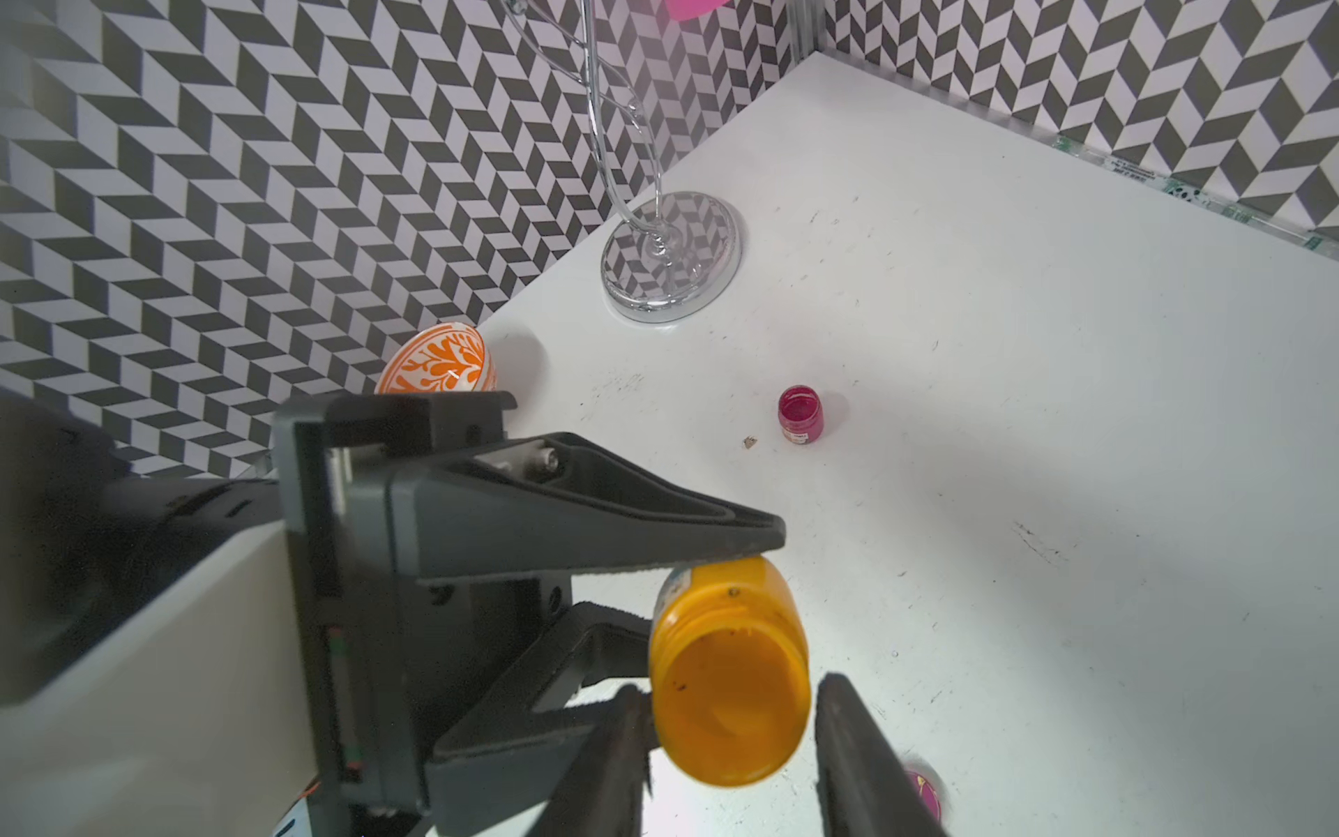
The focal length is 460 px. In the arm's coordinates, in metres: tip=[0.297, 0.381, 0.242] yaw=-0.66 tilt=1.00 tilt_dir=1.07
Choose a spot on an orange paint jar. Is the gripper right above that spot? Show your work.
Orange paint jar: pixel (725, 591)
Spot straight below the gripper: (728, 707)
Gap right in the image ~ 0.002 m
Gap up in the image ~ 0.020 m
Image right, in the arm's axes = (cos(yaw), sin(yaw)) = (cos(-0.66), sin(-0.66)) = (0.790, -0.613)
Image up, in the arm's axes = (-sin(yaw), cos(yaw)) = (0.613, 0.790)
Move = gap right * image right + gap up * image up = 0.002 * (0.790, -0.613) + 0.020 * (0.613, 0.790) = (0.014, 0.015) m
Goal = tip + move = (0.297, 0.381) + (0.014, 0.015) = (0.311, 0.396) m
Distance to move = sqrt(0.014**2 + 0.015**2) = 0.021 m
Lined up (within 0.02 m)? 0.021 >= 0.02, so no
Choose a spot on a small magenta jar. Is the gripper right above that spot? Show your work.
Small magenta jar: pixel (800, 415)
Spot straight below the gripper: (728, 707)
Gap right in the image ~ 0.018 m
Gap up in the image ~ 0.189 m
Image right, in the arm's axes = (cos(yaw), sin(yaw)) = (cos(-0.66), sin(-0.66)) = (0.790, -0.613)
Image up, in the arm's axes = (-sin(yaw), cos(yaw)) = (0.613, 0.790)
Move = gap right * image right + gap up * image up = 0.018 * (0.790, -0.613) + 0.189 * (0.613, 0.790) = (0.130, 0.138) m
Goal = tip + move = (0.297, 0.381) + (0.130, 0.138) = (0.427, 0.519) m
Distance to move = sqrt(0.130**2 + 0.138**2) = 0.190 m
Lined up (within 0.02 m)? 0.190 >= 0.02, so no
